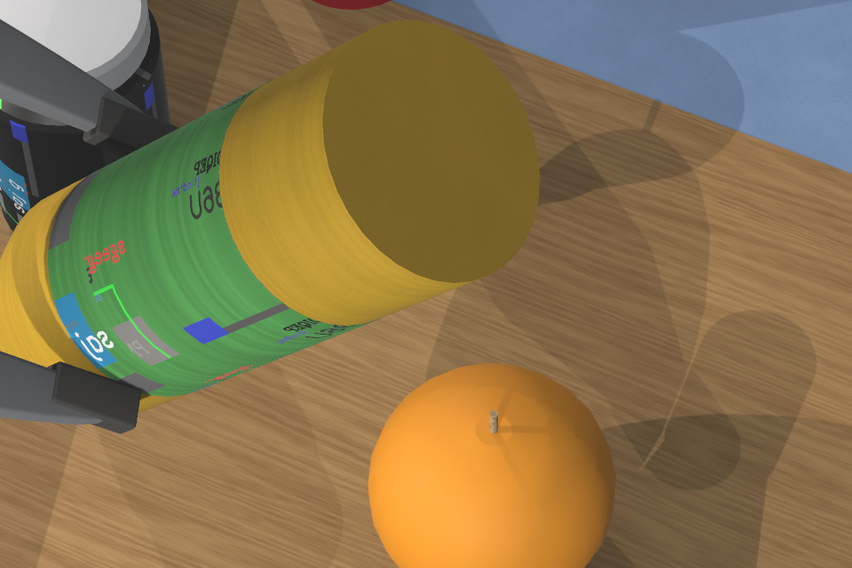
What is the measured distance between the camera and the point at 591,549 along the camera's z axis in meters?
0.947

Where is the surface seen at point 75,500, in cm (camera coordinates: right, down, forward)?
(-11.6, 7.2, 100.0)

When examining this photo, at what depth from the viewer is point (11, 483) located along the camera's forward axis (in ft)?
3.294

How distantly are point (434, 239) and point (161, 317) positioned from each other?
8.1 centimetres

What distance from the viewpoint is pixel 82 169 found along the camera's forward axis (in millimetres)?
996

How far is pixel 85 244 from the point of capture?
0.717 m

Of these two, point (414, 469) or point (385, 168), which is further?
point (414, 469)

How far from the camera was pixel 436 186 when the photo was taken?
65.9 cm

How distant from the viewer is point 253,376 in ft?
3.365

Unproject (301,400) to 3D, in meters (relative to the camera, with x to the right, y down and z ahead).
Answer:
(-0.042, 0.040, 1.020)

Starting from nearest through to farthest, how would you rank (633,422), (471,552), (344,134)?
(344,134) < (471,552) < (633,422)

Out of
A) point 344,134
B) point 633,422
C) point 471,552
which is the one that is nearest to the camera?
point 344,134

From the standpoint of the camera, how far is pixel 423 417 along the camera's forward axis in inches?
36.99

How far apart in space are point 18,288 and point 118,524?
0.874 ft

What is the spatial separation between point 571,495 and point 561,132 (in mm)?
191

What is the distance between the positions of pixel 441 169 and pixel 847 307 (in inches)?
15.97

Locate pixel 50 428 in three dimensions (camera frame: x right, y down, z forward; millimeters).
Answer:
(-127, 49, 1015)

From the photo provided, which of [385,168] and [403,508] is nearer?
[385,168]

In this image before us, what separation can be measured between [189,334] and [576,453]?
25.7cm

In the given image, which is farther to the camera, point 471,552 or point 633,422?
point 633,422

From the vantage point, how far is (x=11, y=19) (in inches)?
38.29

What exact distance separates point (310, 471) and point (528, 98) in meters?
0.171

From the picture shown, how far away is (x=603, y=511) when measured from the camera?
94.4 centimetres
